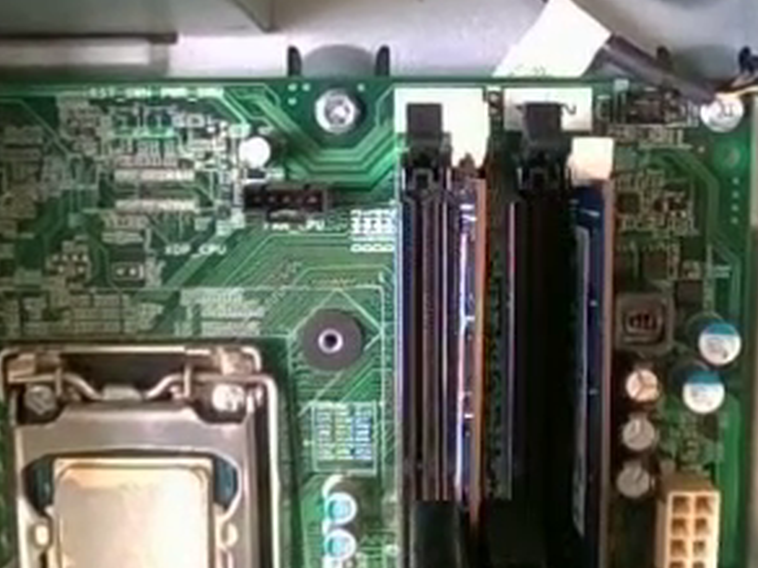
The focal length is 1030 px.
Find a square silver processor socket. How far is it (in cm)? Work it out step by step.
Position in the image: (136, 543)
Edges: (55, 541), (213, 537)
Span in the image = √((213 − 55)² + (541 − 537)²) = 158 px
Real span ≈ 3.0 cm
Depth = focal length × real span / span in the image = 1030 × 3.0 / 158 = 19.6 cm
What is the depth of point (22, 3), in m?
0.16
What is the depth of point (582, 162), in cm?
17.4
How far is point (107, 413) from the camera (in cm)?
19.4
